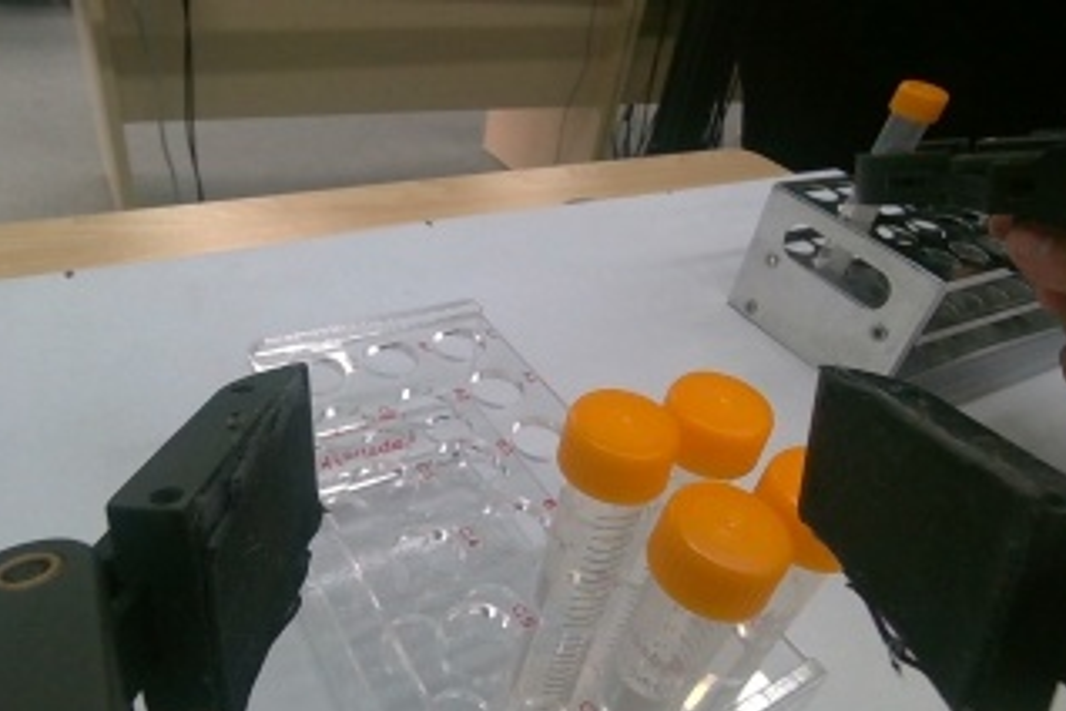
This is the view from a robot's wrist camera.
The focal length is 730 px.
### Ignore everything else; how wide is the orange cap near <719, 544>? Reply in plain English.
The orange cap near <719, 544> measures 1.9 cm across.

